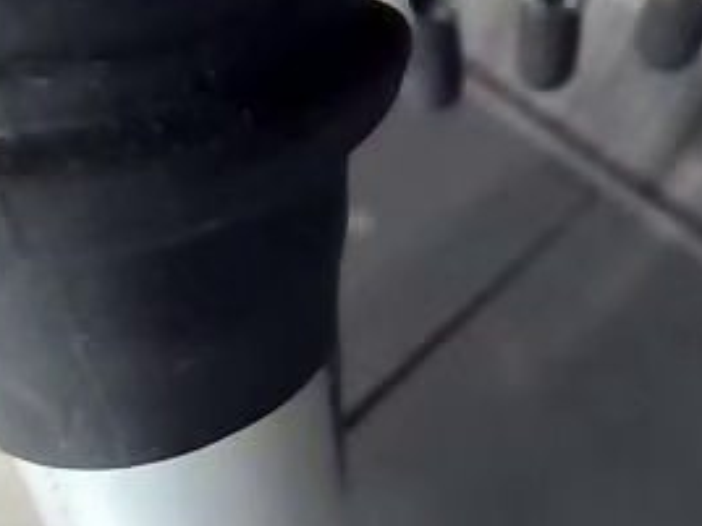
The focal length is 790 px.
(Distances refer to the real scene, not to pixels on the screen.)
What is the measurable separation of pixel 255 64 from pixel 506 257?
43.1cm

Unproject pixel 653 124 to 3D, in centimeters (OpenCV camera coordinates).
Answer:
(29.1, -13.2, 72.6)

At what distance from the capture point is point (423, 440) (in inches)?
15.40

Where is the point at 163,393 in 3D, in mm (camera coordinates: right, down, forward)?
(-14, 9, 64)

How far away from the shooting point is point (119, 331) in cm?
6.1

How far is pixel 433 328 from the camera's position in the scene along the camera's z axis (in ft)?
1.421

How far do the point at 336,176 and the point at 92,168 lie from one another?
2.0 centimetres

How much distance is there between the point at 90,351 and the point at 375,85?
29 mm

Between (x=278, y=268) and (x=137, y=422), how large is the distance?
0.050 ft

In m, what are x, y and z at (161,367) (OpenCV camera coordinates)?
(-0.014, 0.007, 0.063)

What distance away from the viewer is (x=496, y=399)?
413mm

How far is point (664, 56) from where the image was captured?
15.8 cm

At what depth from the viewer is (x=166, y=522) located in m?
0.070

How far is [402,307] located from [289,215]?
0.377 m

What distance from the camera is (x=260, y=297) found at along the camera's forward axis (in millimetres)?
65

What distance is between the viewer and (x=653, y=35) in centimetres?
15.4

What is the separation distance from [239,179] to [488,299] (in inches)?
15.91

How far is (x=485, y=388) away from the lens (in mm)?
416
